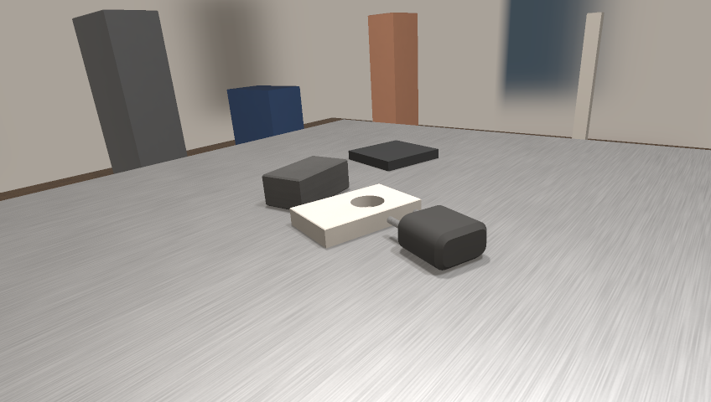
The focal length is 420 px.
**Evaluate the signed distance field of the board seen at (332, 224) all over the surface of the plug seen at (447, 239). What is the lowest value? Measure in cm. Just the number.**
1.0

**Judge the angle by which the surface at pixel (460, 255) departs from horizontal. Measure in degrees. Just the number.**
90

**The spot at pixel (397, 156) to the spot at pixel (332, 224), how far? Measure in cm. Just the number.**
17.1

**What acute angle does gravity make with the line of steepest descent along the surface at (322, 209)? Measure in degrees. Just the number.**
90

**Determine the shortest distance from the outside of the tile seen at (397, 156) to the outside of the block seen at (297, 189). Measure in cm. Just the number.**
5.5

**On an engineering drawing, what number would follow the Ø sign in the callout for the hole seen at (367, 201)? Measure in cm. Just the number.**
2.3

